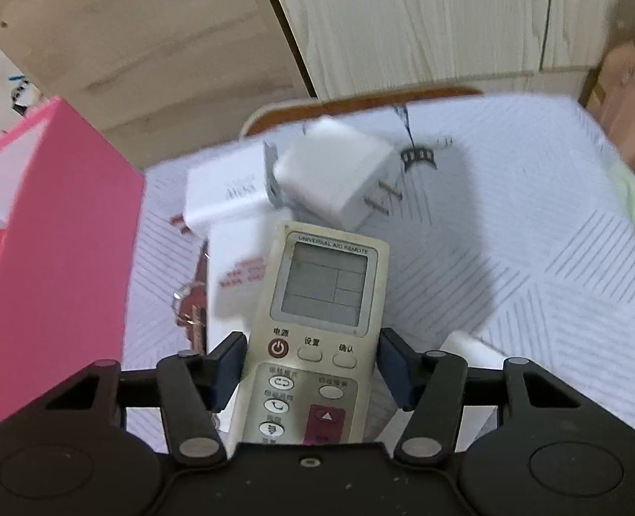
### Distance, point (108,385) to point (334,338)? Measure in inches.
~3.0 inches.

### Point (168,345) or point (255,4): which one is farther away from the camera?
Point (255,4).

### need distance point (325,193) to point (270,91)
Measure in inches.
~18.1 inches.

### Ranking point (334,338) and point (334,196) by distance from the camera, which comes out farther?
Point (334,196).

